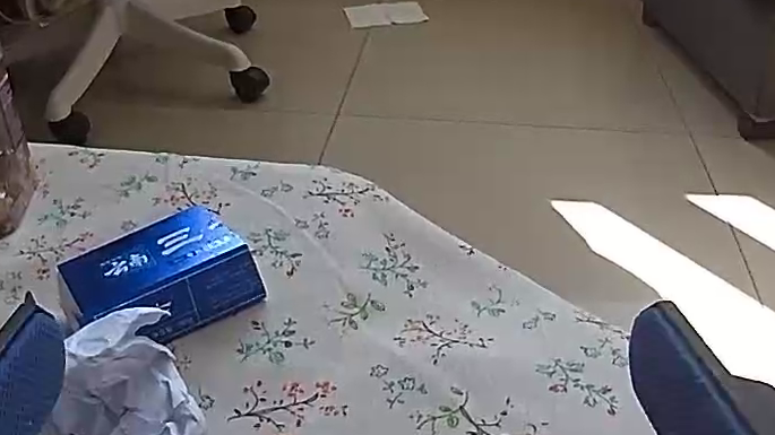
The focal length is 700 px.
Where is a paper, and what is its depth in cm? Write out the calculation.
Location: (366, 15)
Edges: (347, 18), (423, 11)
Apparent size = √((423 - 347)² + (18 - 11)²) = 76 px
True size ≈ 16.9 cm
Distance = focal length × true size / apparent size = 700 × 16.9 / 76 = 155.7 cm
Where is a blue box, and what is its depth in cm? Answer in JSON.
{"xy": [183, 266], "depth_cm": 37.6}
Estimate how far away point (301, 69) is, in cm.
128.6
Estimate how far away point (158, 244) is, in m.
0.392
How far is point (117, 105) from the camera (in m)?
1.177
